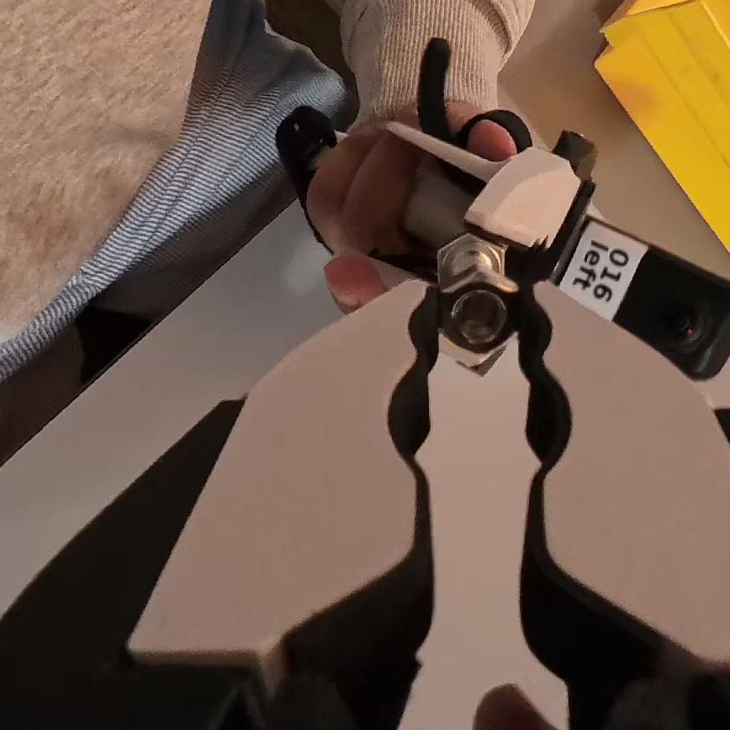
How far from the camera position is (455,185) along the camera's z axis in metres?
0.24

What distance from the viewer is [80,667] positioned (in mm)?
69

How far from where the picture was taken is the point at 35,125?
28.6cm

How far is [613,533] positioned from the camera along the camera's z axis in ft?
0.24

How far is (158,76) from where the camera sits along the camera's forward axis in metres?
0.31

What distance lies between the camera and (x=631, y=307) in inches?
11.04

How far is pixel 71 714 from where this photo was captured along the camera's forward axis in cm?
6.6

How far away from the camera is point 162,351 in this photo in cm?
32.9
